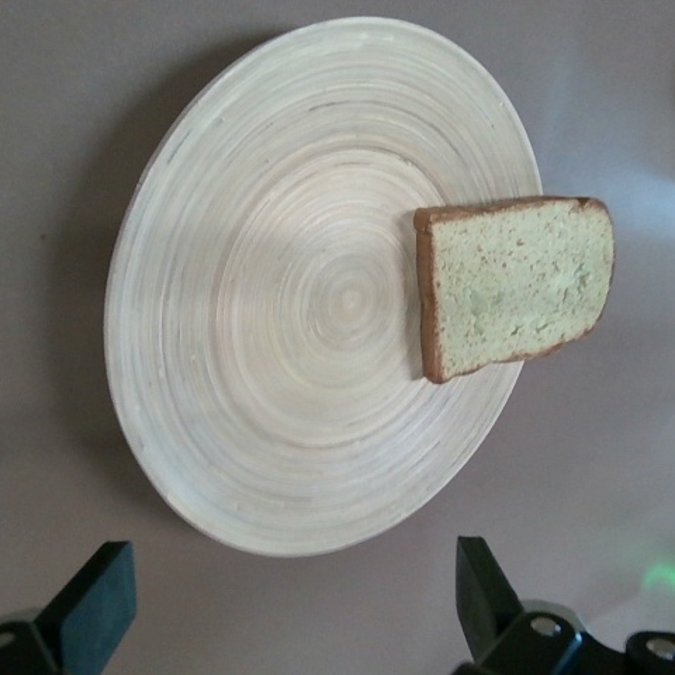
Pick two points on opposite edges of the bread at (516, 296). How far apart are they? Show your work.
Actual span ≈ 11.0 cm
Edge pixels: (507, 202), (523, 358)
Span in the image = √((523 - 507)² + (358 - 202)²) = 157 px
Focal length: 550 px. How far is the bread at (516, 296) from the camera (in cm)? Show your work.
Depth = focal length · actual span / span in the image = 550 · 11.0 / 157 = 38.5 cm
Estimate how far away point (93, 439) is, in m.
0.278
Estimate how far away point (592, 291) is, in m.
0.387
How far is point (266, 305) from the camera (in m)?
0.298
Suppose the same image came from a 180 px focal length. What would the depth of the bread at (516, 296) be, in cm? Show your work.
Depth = focal length · actual span / span in the image = 180 · 11.0 / 157 = 12.6 cm
